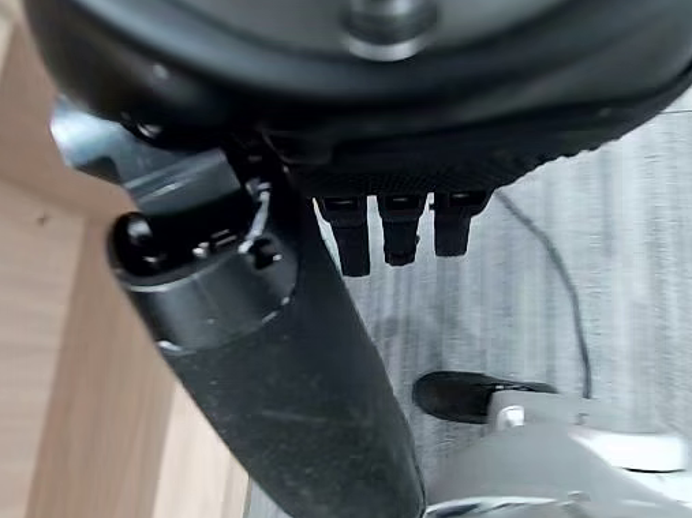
farther of the point at (317, 374) and the point at (210, 21)	the point at (317, 374)
measured depth of the point at (400, 156)	6.3 centimetres
the point at (400, 156) / the point at (431, 393) distance	56.4 centimetres
the point at (317, 374) → the point at (689, 267) length	67.8 centimetres
point-to-point distance the point at (67, 120)–the point at (597, 513)	20.2 centimetres
sensor-to-point at (689, 267) distance	55.9 centimetres
farther target (the point at (597, 513), the point at (67, 120))	the point at (597, 513)
